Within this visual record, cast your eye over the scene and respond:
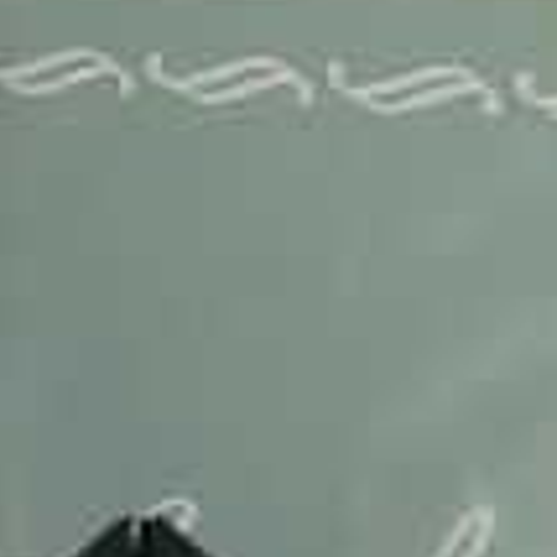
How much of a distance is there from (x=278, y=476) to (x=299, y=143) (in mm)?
75

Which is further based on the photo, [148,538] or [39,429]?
[39,429]

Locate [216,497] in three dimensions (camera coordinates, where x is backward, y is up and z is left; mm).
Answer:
(-269, -50, 14)

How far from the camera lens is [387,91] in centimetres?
24.1

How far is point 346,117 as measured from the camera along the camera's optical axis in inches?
9.55

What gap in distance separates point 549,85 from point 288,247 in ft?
0.194

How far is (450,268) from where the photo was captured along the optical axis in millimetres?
252

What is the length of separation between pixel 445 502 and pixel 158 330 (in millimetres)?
74

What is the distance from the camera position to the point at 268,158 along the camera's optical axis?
0.246 meters

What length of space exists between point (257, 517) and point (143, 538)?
90mm

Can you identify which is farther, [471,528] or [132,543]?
[471,528]

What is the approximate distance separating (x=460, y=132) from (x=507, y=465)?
2.93 inches

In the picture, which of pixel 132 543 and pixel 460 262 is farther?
pixel 460 262

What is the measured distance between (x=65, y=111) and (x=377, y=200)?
0.066 metres

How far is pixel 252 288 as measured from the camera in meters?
0.254

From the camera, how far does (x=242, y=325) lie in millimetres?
257

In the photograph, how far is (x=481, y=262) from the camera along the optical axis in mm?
251

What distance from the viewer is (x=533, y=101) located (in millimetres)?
241

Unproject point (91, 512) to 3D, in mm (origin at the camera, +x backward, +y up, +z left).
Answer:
(-272, -54, 43)

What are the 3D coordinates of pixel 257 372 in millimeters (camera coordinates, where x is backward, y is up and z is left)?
(-260, -20, 5)

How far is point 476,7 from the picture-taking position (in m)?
0.235
